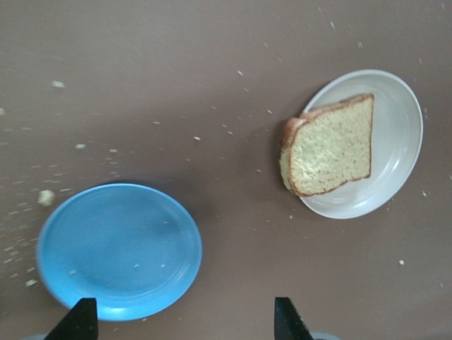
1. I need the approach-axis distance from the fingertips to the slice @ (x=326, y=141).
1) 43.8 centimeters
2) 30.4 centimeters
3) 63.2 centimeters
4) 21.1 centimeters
4) 21.1 centimeters
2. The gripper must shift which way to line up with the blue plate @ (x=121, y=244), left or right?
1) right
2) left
2) left
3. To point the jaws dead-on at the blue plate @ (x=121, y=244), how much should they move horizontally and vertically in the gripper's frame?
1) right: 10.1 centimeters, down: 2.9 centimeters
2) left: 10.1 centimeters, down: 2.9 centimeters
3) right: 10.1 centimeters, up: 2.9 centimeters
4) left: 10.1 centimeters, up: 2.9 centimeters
2) left: 10.1 centimeters, down: 2.9 centimeters
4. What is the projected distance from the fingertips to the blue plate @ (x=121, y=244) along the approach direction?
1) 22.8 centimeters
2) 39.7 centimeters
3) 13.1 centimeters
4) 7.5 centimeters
1) 22.8 centimeters
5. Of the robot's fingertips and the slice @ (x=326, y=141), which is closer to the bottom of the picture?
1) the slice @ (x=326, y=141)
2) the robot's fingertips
2) the robot's fingertips
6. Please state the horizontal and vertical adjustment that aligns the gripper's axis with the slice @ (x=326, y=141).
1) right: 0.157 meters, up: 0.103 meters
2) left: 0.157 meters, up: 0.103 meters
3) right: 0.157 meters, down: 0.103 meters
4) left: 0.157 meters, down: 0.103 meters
1) right: 0.157 meters, up: 0.103 meters
